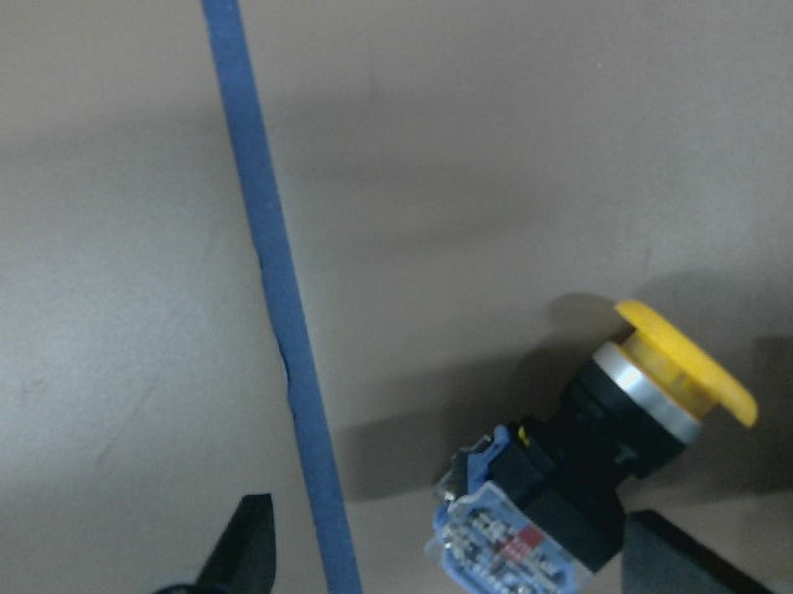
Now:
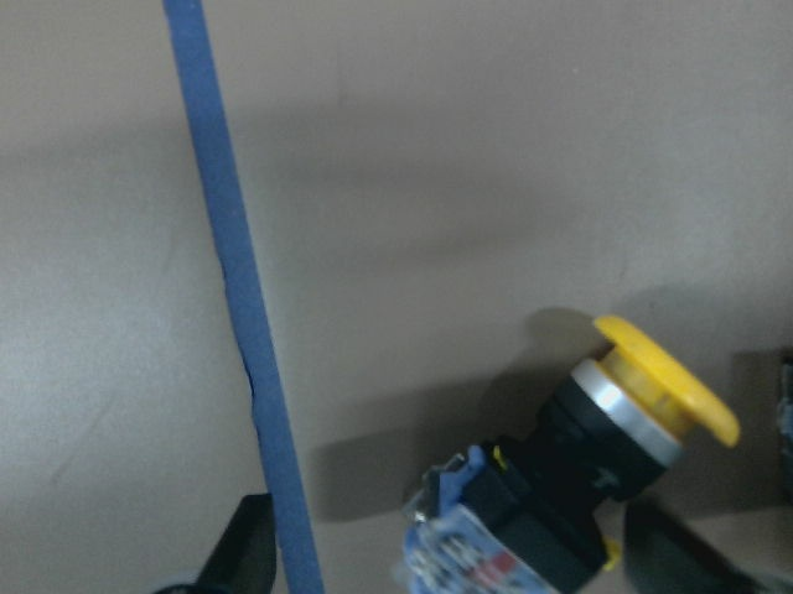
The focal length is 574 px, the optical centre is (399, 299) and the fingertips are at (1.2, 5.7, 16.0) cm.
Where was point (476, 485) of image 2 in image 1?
[502, 463]
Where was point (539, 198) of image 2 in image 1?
[564, 188]
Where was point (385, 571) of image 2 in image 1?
[417, 547]
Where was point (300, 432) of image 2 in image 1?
[333, 414]
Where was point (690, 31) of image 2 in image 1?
[711, 25]
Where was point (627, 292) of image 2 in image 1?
[650, 279]
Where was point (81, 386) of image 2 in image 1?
[124, 372]
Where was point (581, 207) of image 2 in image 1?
[605, 197]
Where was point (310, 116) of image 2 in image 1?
[342, 112]
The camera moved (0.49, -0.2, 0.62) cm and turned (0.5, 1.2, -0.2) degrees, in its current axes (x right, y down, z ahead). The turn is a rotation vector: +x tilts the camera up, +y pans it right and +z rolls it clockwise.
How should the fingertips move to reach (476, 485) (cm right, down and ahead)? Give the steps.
Same point in image 1: (502, 463)
Lens distortion: small
Without the rotation = (502, 463) rotated by (-0.5, -1.2, 0.2) degrees = (489, 468)
Shift in y = 468 - 485 = -17 px
Pixels from centre = 468 - 299 = 169 px
Depth = (focal length * move down - pixels from centre * move ahead) / shift = (574 * (-0.2) - 169 * 0.62) / (-17) = (-114.8 - 104.78) / (-17) = -219.58 / (-17) = 12.9 cm
Right of the camera = (x - centre x) * depth / focal length = (476 - 399) * 12.9 / 574 = 1.7 cm
Down from the camera = (y - centre y) * depth / focal length = (485 - 299) * 12.9 / 574 = 4.2 cm
From the fingertips = (right, down, depth) - fingertips = (1.7, 4.2, 12.9) - (1.2, 5.7, 16.0) = (0.5, -1.5, -3.1) cm
Between the fingers? no
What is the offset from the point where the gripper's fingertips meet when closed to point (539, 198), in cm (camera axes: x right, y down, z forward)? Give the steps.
Same point in image 1: (564, 188)
Lens distortion: small
Without the rotation = (564, 188) rotated by (-0.5, -1.2, 0.2) degrees = (551, 194)
Shift in x = 551 - 539 = 12 px
Pixels from centre = 551 - 399 = 152 px
Depth = (focal length * move right - pixels from centre * move ahead) / shift = (574 * 0.49 - 152 * 0.62) / 12 = (281.26 - 94.24) / 12 = 187.02 / 12 = 15.6 cm
Right of the camera = (x - centre x) * depth / focal length = (539 - 399) * 15.6 / 574 = 3.8 cm
Down from the camera = (y - centre y) * depth / focal length = (198 - 299) * 15.6 / 574 = -2.7 cm
From the fingertips = (right, down, depth) - fingertips = (3.8, -2.7, 15.6) - (1.2, 5.7, 16.0) = (2.6, -8.4, -0.4) cm
Between the fingers? no
